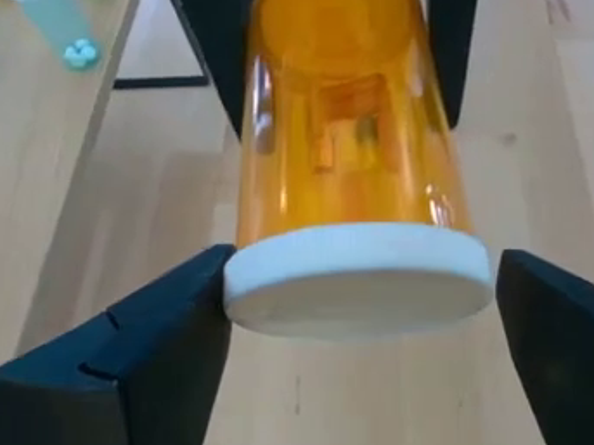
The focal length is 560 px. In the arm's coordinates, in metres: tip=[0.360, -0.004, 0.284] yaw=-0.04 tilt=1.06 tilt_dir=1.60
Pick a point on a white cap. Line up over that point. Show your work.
White cap: at (357, 277)
Spot straight below the gripper: (371, 277)
Gap right in the image ≈ -0.001 m
Gap up in the image ≈ -0.014 m
Image right, in the arm's axes = (cos(yaw), sin(yaw)) = (cos(-0.04), sin(-0.04)) = (0.999, -0.040)
Image up, in the arm's axes = (-sin(yaw), cos(yaw)) = (0.040, 0.999)
Move = gap right × image right + gap up × image up = -0.001 × (0.999, -0.040) + (-0.014) × (0.040, 0.999) = (-0.002, -0.014) m
Goal = tip + move = (0.360, -0.004) + (-0.002, -0.014) = (0.358, -0.018) m
Length of the move = √((-0.002)² + (-0.014)²) = 0.014 m
Lined up before the move (within 0.02 m)? 0.014 < 0.02, so yes
